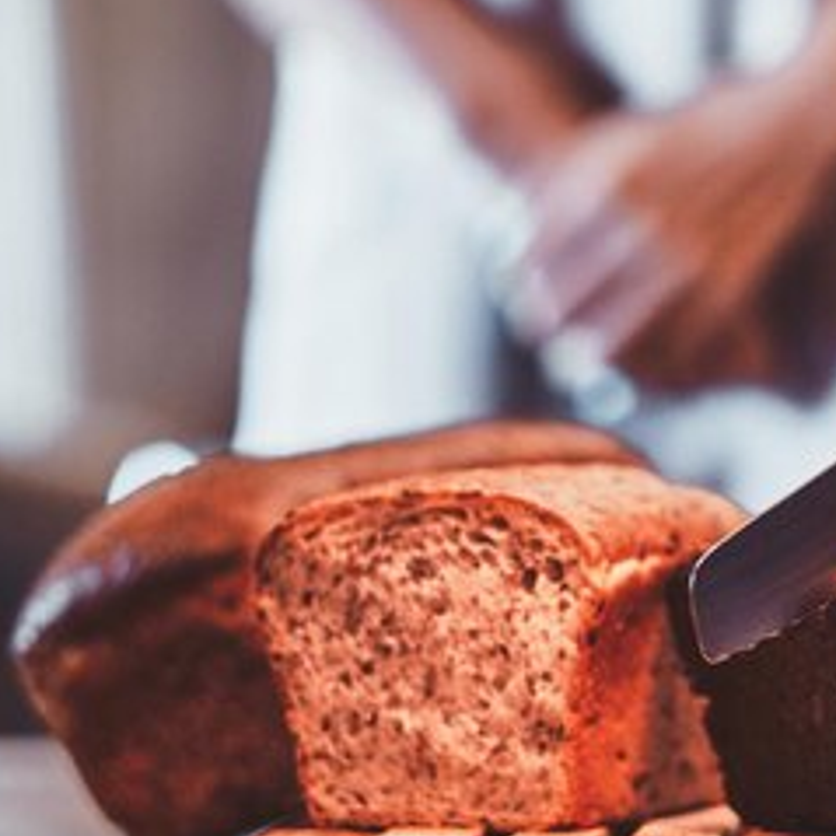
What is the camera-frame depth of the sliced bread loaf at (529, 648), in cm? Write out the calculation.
Edge pixels: (270, 533), (731, 533)
Actual span across the view ≈ 17.8 cm
Span in the image = 731 − 270 = 461 px
Focal length ≈ 2540 px
Depth = focal length × actual span / span in the image = 2540 × 17.8 / 461 = 98.1 cm
